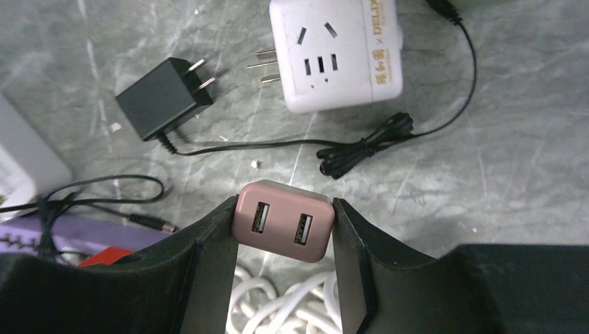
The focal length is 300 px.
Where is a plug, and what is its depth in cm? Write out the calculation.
Location: (285, 215)
Edge pixels: (236, 207), (330, 232)
Size in the image = √((330 - 236)² + (232 - 207)²) = 97 px
True size ≈ 3.9 cm
Distance from the camera = focal length · true size / size in the image = 300 · 3.9 / 97 = 12.1 cm
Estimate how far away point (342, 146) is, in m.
0.20
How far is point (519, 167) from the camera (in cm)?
19.5
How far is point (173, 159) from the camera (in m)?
0.23
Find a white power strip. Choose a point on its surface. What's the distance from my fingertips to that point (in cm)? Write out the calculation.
Where the fingertips would meet: pixel (288, 203), depth ≈ 14.9 cm
White power strip: pixel (338, 36), depth ≈ 13.7 cm
Ahead = object depth - fingertip depth = 13.7 - 14.9 = -1.2 cm
Right of the fingertips ≈ 2.3 cm
Down from the fingertips ≈ -7.8 cm
Distance = √(ahead² + right² + down²) = √((-1.2)² + 2.3² + (-7.8)²) = 8.2 cm
